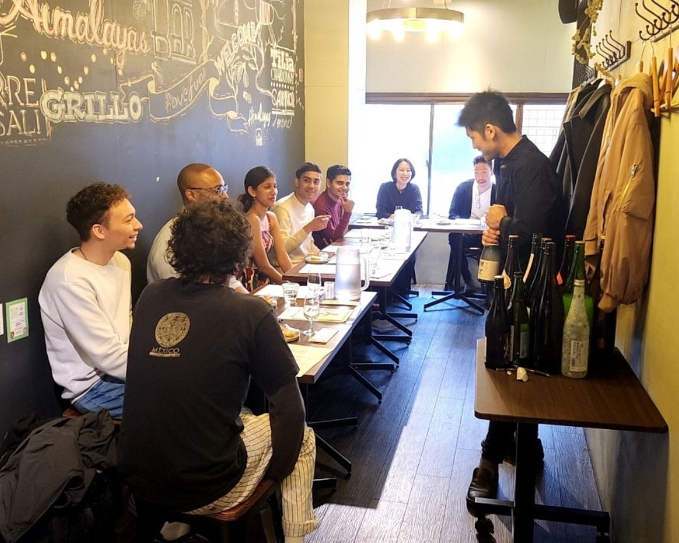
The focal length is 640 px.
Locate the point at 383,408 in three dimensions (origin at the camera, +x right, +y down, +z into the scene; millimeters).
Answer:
(248, 776, 3662)

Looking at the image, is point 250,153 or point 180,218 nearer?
point 180,218

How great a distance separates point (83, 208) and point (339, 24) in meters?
3.98

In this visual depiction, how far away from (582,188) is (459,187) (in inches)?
169

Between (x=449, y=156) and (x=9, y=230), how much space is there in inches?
210

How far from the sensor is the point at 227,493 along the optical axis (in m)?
1.81

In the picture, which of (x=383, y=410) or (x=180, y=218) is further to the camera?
(x=383, y=410)

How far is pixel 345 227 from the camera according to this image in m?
5.25

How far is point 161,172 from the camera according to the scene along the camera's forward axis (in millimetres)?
3439

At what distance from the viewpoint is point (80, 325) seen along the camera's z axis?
7.37 ft

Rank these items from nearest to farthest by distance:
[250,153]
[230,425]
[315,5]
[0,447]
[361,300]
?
[230,425], [0,447], [361,300], [250,153], [315,5]

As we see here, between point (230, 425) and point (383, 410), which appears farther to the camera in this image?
point (383, 410)

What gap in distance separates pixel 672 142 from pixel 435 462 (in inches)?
72.8

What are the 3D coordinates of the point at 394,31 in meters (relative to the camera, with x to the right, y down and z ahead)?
(0.42, -1.83, 4.93)

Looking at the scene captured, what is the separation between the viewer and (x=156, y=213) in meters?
3.42

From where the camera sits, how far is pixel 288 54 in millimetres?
5445

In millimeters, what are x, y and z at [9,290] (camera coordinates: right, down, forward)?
(-1192, 69, 2332)

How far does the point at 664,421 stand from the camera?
173cm

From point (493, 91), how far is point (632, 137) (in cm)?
88

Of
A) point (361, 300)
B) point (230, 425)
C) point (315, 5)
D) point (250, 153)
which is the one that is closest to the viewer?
point (230, 425)

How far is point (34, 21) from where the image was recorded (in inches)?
95.1

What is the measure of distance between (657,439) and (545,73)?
5.29m

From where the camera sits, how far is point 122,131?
3.05 metres
